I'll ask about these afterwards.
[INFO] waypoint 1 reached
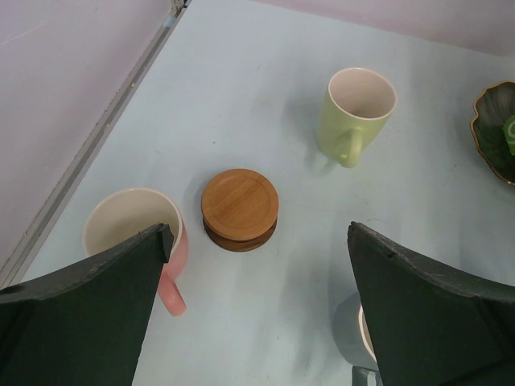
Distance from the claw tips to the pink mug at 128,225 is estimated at 0.207 meters.
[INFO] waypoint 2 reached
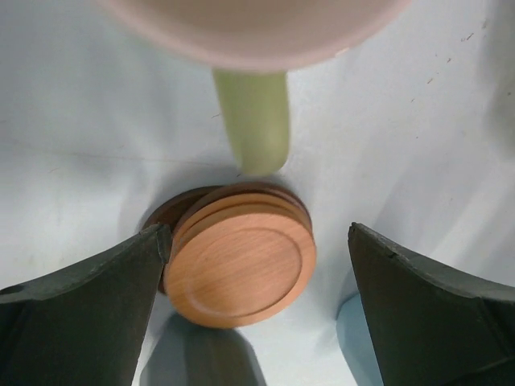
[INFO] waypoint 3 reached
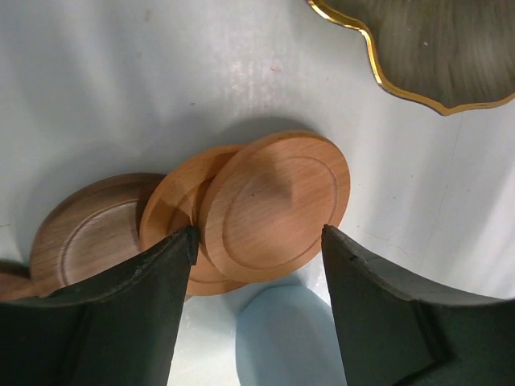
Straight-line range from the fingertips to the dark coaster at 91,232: 0.074 meters.
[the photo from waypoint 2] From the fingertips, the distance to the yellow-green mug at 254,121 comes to 0.078 meters.
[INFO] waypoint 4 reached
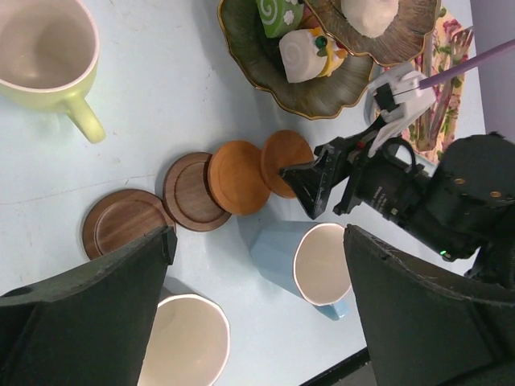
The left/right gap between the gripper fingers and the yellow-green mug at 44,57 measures 0.196 meters left.
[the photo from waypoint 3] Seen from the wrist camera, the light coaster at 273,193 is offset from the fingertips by 0.008 meters right.
